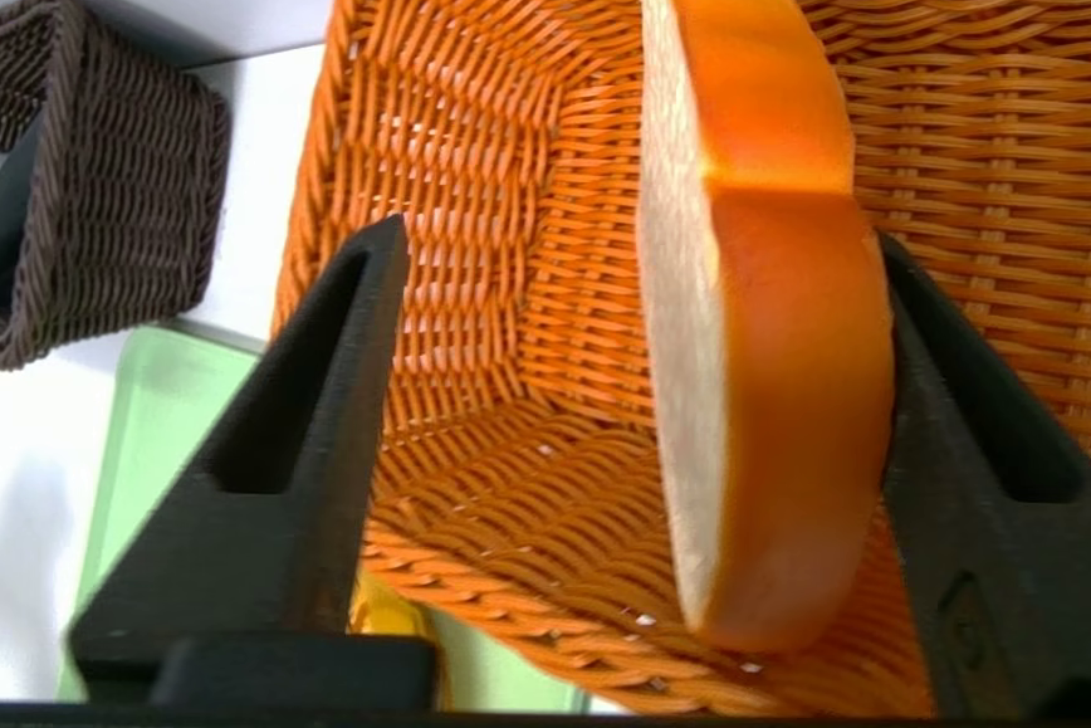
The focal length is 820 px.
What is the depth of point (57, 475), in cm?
58.5
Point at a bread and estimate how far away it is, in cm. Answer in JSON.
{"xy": [767, 314], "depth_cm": 10.2}
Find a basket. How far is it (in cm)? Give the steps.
Location: (113, 270)
Edges: (35, 358), (92, 15)
Span in the image = sqrt((92 - 35)^2 + (358 - 15)^2) = 348 px
Actual span: about 17.2 cm
Distance = focal length * actual span / span in the image = 820 * 17.2 / 348 = 40.5 cm
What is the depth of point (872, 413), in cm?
10.0
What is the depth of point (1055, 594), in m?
0.069
